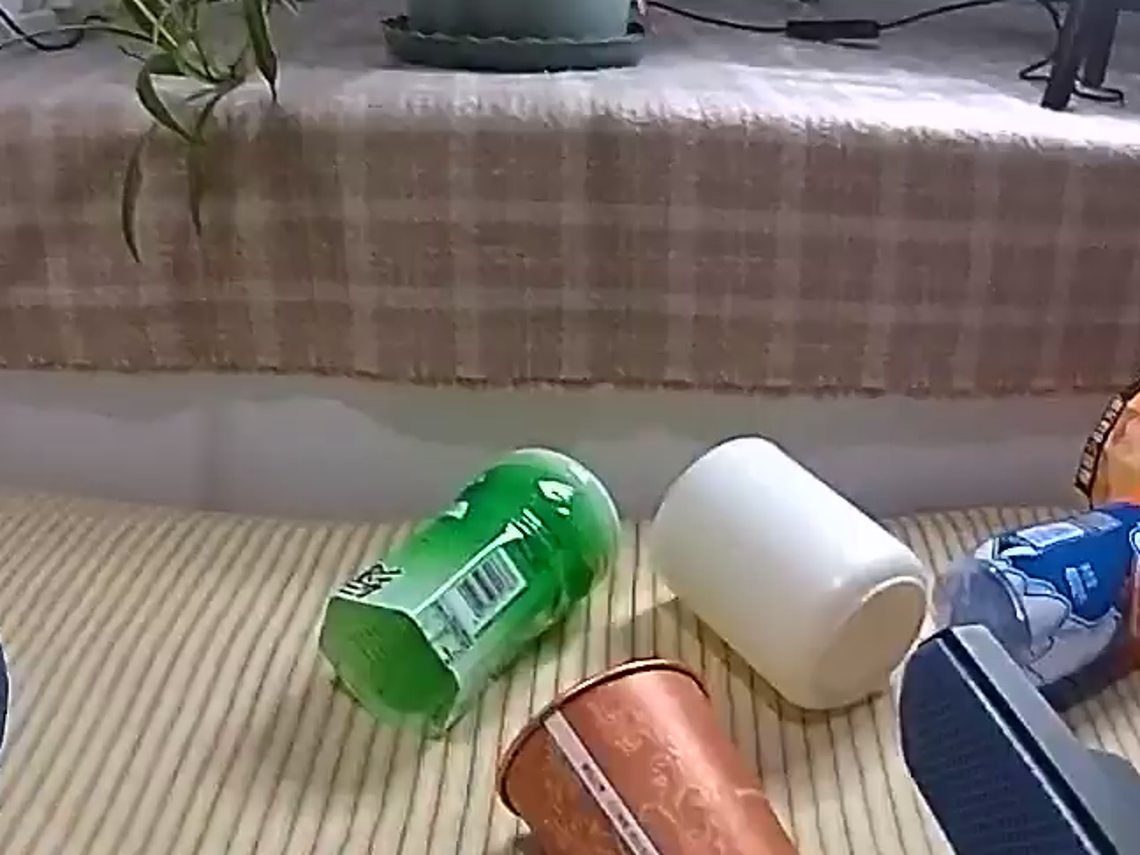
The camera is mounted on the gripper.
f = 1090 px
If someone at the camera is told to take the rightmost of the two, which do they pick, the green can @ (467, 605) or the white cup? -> the white cup
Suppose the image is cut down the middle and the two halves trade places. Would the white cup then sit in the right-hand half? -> no
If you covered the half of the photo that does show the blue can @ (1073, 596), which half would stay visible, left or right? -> left
